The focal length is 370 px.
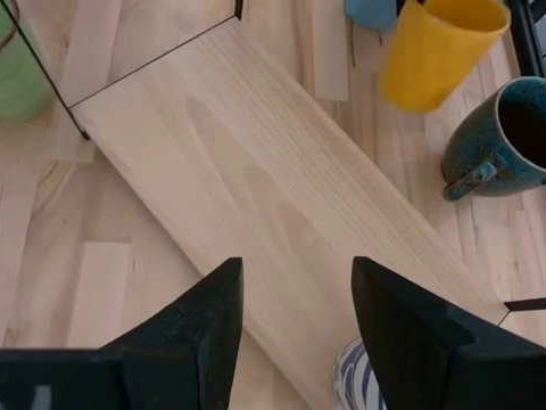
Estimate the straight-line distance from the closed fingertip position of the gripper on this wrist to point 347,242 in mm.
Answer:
238

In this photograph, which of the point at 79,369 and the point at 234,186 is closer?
the point at 79,369

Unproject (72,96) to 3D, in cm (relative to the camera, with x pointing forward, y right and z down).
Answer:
(37.9, -21.0, -11.3)

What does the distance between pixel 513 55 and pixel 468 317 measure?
0.585 m

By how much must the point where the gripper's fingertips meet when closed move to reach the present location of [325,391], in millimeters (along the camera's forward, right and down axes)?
(187, 34, 131)

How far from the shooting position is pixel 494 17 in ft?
1.109

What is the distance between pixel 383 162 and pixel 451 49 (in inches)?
5.38

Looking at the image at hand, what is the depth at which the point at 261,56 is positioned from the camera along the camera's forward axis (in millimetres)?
384

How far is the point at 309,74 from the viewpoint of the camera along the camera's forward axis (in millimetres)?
444

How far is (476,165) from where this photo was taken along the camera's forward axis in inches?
14.07

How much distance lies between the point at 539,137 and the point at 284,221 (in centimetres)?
27.8

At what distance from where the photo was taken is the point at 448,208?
0.422m

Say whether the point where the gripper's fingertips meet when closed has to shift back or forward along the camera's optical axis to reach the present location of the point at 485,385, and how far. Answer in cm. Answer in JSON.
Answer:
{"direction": "back", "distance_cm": 5.7}

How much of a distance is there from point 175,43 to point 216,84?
10.4cm

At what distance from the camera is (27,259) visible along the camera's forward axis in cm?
32.4

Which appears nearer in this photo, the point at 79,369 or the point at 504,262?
the point at 79,369

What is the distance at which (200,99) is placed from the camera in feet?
1.168

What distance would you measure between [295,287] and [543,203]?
1.134 feet

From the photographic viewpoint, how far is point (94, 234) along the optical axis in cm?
34.1

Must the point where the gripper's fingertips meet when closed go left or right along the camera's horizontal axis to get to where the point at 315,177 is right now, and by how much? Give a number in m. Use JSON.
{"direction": "right", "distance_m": 0.032}

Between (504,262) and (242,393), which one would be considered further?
(504,262)

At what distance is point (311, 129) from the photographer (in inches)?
14.50

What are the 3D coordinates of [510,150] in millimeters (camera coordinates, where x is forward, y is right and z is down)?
(325, 208, -47)

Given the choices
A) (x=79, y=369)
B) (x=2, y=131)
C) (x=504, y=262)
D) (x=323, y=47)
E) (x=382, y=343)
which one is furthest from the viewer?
(x=323, y=47)

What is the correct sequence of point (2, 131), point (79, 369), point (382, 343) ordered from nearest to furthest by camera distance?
1. point (79, 369)
2. point (382, 343)
3. point (2, 131)

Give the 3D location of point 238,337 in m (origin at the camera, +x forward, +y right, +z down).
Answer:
(0.095, -0.009, 0.034)

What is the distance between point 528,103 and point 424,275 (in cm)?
20.7
